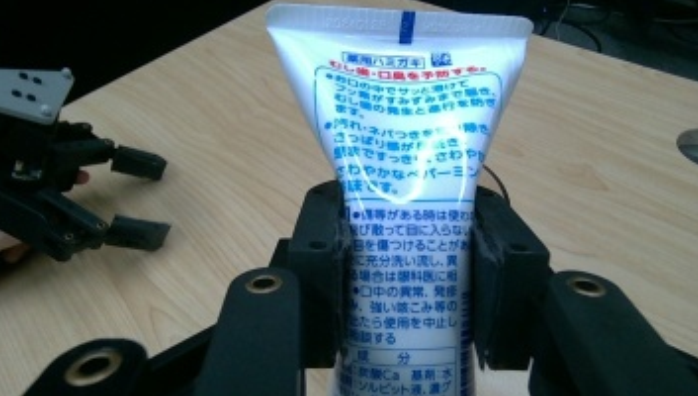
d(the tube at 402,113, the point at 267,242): 25 cm
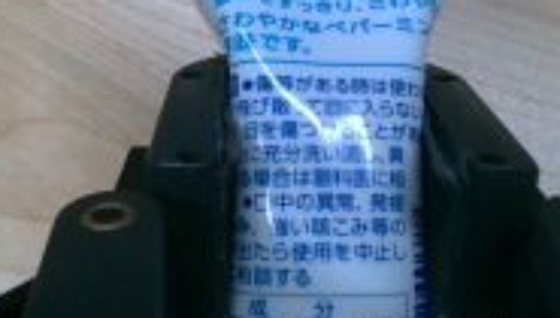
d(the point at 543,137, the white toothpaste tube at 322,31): 8 cm
